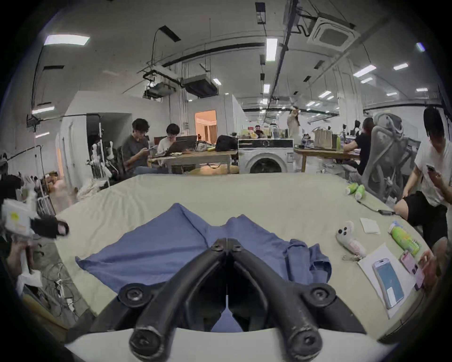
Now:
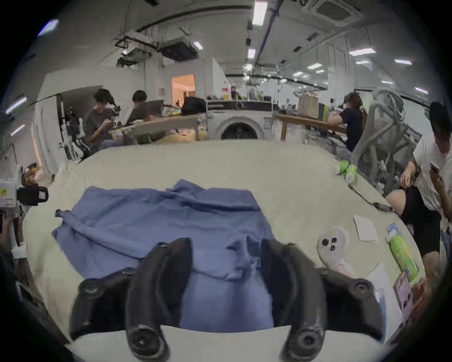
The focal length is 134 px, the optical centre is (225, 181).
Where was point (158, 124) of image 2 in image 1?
[196, 158]
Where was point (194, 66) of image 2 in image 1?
[215, 102]
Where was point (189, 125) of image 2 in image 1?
[222, 160]
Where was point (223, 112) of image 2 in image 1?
[252, 149]
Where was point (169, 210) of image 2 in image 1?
[237, 220]
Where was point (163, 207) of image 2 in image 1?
[232, 218]
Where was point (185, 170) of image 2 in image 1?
[235, 197]
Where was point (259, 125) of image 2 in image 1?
[283, 159]
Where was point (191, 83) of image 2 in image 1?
[213, 118]
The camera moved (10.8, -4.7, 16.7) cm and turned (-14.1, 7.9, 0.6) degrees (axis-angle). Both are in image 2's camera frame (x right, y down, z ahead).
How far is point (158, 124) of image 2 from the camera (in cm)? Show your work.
Match in image 1: (196, 158)
Lens distortion: too large to triangulate
Estimated depth ≈ 98.2 cm
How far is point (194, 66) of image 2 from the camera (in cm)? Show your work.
Match in image 1: (215, 102)
Lens distortion: too large to triangulate
Estimated depth ≈ 431.2 cm
